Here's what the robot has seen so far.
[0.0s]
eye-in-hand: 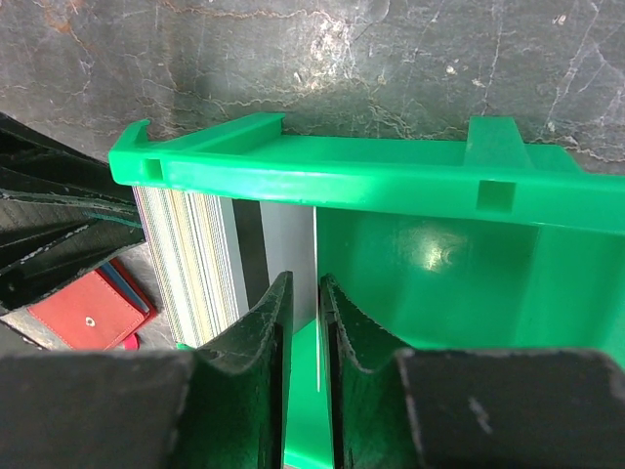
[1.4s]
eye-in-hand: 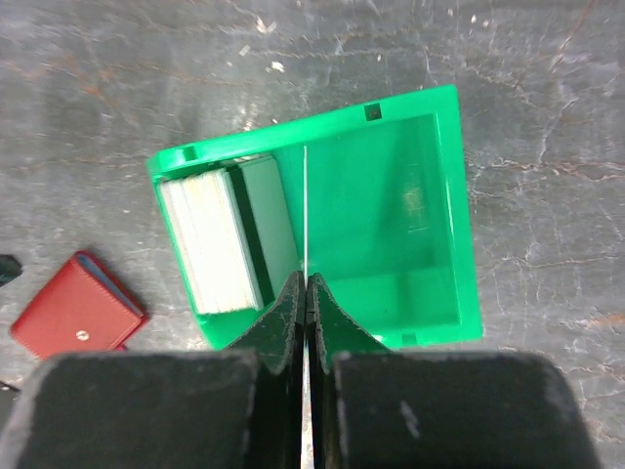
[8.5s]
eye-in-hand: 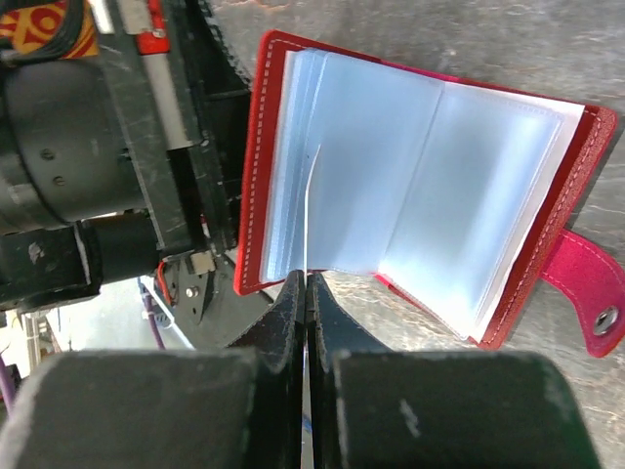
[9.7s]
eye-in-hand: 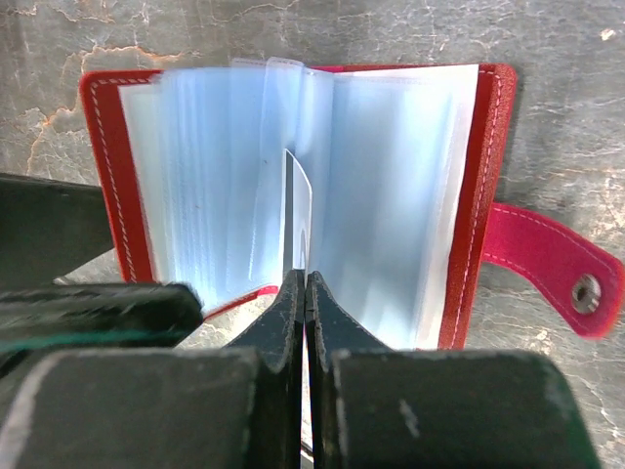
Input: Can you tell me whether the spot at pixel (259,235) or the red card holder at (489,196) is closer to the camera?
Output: Closer: the red card holder at (489,196)
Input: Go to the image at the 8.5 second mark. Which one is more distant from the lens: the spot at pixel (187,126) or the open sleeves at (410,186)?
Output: Farther: the open sleeves at (410,186)
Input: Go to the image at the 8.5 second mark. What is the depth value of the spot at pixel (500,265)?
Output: Its depth is about 0.151 metres.
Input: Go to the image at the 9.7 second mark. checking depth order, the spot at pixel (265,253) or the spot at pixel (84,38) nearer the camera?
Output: Closer: the spot at pixel (265,253)
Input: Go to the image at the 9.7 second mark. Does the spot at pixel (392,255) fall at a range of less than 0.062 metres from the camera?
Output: no
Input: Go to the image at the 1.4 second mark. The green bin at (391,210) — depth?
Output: About 0.254 metres.
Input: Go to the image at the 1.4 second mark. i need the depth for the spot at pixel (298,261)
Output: About 0.274 metres from the camera.
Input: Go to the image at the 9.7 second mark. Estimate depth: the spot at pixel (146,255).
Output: I'd say 0.137 metres.
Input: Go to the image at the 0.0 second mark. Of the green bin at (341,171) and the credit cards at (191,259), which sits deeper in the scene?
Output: The credit cards is further.
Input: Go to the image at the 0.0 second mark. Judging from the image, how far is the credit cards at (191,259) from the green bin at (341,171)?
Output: 0.088 metres or so.
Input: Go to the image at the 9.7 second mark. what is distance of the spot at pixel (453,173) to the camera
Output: The depth is 0.125 metres.
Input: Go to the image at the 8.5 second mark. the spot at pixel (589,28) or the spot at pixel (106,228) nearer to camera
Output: The spot at pixel (589,28), it seems.
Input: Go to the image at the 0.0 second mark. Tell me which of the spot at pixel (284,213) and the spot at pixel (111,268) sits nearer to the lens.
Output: The spot at pixel (284,213) is nearer the lens.
